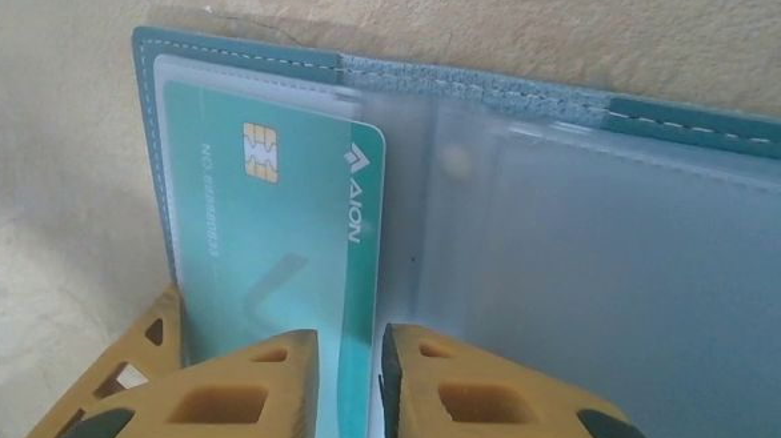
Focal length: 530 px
> If the card at (275, 205) is tapped gently on its left side as the camera sees it, so it shifts a bit, are the wallet at (595, 245) and the card at (275, 205) closer together or further apart afterwards?
[a] closer together
[b] further apart
a
> Facing the camera, which way do I nudge the card at (275, 205) so it gets nearer the wallet at (595, 245), my right or left?
[a] right
[b] left
b
